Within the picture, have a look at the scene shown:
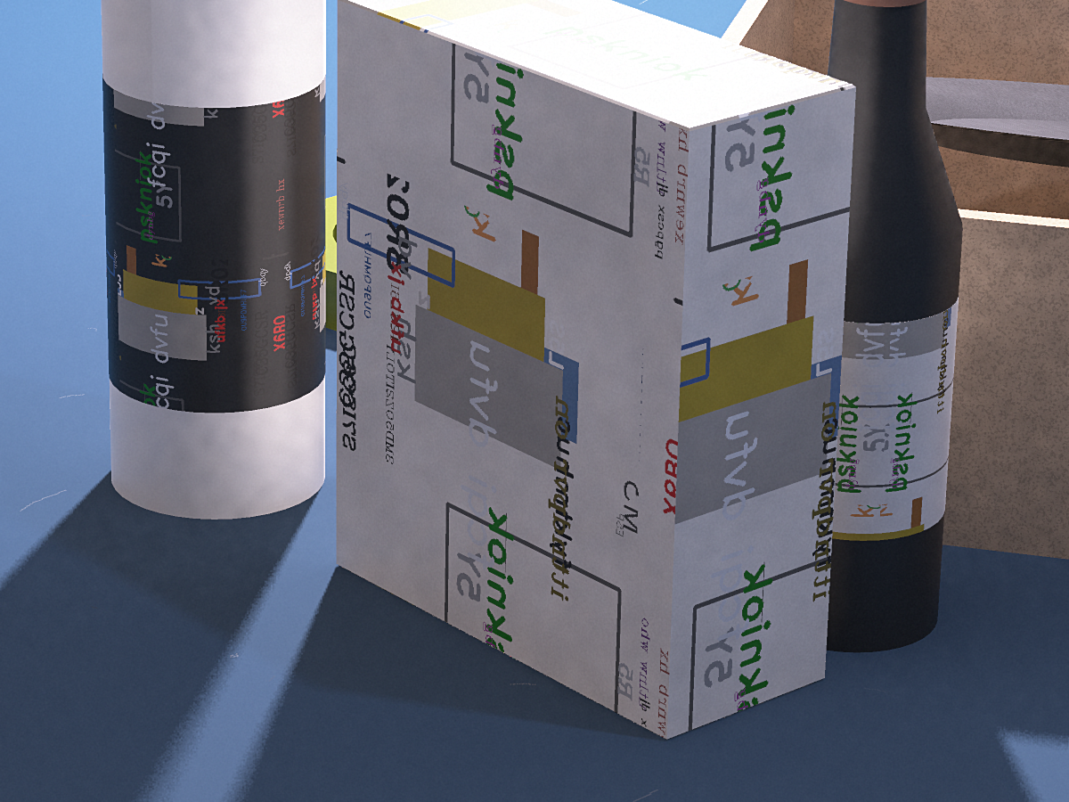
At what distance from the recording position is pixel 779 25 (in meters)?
1.610

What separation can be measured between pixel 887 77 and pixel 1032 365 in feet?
0.496

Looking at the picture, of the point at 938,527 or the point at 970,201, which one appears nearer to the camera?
the point at 938,527

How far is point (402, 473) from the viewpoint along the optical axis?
1.327 meters

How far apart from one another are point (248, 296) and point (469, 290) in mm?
123

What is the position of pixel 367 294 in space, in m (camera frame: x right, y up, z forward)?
(-0.055, 0.035, 1.318)

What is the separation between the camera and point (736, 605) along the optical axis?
1256 millimetres

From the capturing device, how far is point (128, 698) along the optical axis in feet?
4.179

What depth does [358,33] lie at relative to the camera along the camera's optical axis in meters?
1.288

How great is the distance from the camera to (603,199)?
3.985 feet

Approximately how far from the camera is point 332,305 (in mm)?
1566

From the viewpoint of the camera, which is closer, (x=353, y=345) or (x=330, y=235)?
(x=353, y=345)

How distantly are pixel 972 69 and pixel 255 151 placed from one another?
1.291ft

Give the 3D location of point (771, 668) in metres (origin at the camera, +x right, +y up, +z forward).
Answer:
(0.075, -0.085, 1.276)

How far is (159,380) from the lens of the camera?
1.387 m

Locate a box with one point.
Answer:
(592, 343)

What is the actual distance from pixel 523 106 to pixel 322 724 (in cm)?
20.3

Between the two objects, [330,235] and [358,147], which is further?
[330,235]
